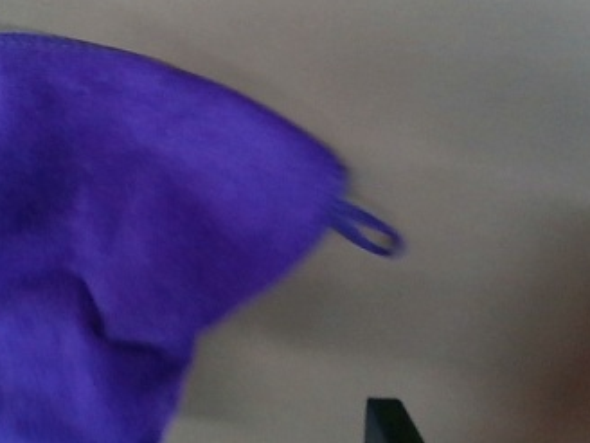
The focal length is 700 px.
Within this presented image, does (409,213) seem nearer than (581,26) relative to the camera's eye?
No

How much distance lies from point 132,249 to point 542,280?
0.153 m

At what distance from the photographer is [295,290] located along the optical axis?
272mm

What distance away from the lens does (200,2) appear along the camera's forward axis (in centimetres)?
22.0

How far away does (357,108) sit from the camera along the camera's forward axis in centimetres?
24.0

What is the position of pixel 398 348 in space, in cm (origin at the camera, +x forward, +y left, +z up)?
(28.6, -4.0, -4.9)

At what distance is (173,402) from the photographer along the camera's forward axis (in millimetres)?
243

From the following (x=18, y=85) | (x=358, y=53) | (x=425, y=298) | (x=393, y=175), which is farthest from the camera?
(x=425, y=298)

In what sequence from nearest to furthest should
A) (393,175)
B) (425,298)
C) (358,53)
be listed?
(358,53), (393,175), (425,298)

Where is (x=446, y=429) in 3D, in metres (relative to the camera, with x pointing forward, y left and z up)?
(0.305, -0.062, -0.085)

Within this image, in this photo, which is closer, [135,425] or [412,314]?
[135,425]

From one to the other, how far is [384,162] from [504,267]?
6.3 cm

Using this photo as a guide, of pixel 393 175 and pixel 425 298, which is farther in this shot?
pixel 425 298

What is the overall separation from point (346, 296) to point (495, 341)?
62 millimetres

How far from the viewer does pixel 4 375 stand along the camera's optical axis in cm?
21.8

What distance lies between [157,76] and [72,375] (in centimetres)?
10.0

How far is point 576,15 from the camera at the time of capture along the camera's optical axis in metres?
0.230

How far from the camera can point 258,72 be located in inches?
9.15

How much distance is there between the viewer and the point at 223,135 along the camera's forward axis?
236 millimetres

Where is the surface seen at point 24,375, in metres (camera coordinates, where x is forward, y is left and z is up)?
(0.218, 0.086, -0.049)

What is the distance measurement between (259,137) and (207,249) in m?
0.043

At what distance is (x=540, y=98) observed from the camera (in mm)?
242

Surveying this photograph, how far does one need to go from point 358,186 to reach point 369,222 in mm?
15
